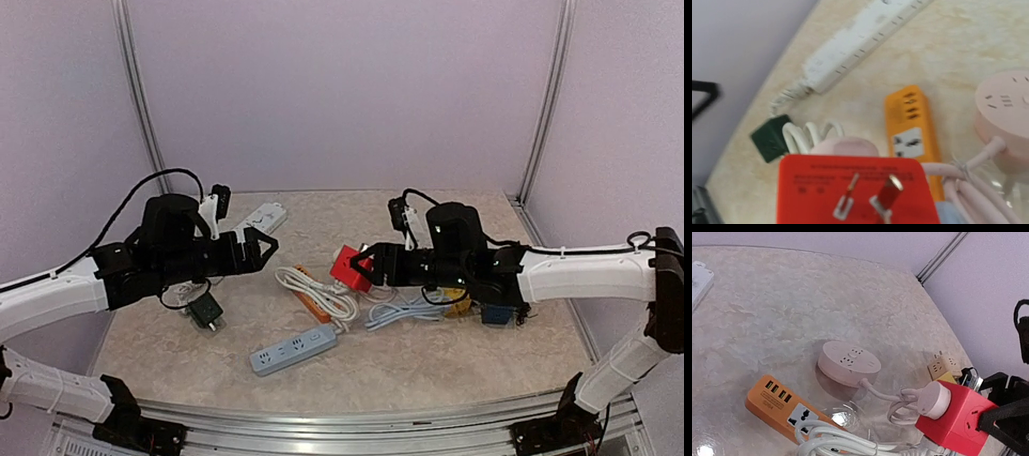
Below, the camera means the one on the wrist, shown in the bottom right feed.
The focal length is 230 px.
Looking at the round pink power strip at (848, 361), how wide is it?
(a) 102 mm (b) 205 mm (c) 291 mm (d) 144 mm
-> a
Say how far the yellow adapter at (943, 366) is from the round pink power strip at (848, 361).
(a) 248 mm (b) 79 mm (c) 140 mm
-> a
